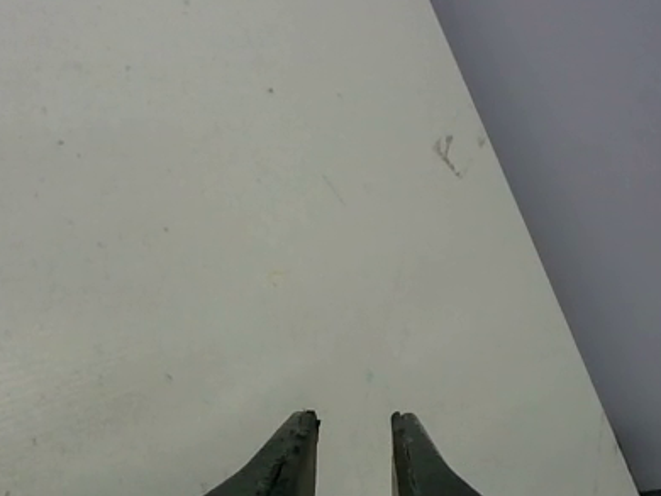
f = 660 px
Operator: Camera-to-point (x=553, y=349) range?
Robot: From the look of it, point (x=553, y=349) is 65.9 centimetres from the camera.
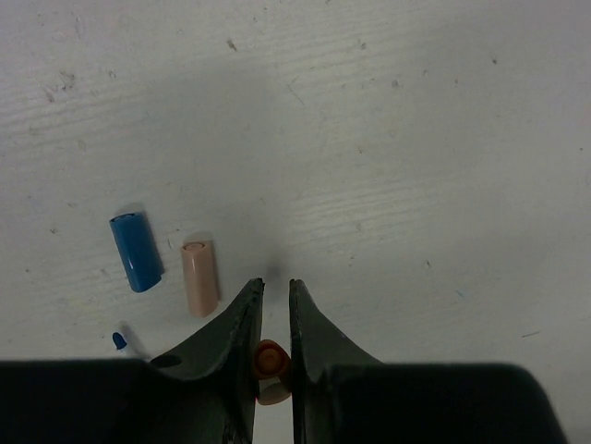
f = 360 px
Operator: Camera-to-point (x=204, y=317) range?
Robot: From the look of it, point (x=204, y=317) is 16.5 centimetres from the camera.
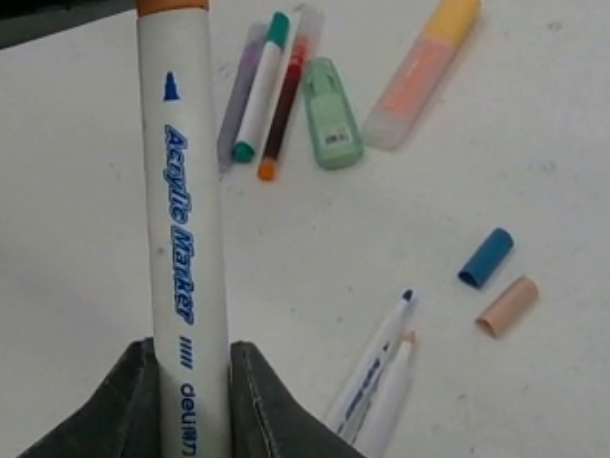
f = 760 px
Operator: Camera-to-point (x=94, y=366) range?
Robot: From the look of it, point (x=94, y=366) is 38.6 centimetres from the camera.
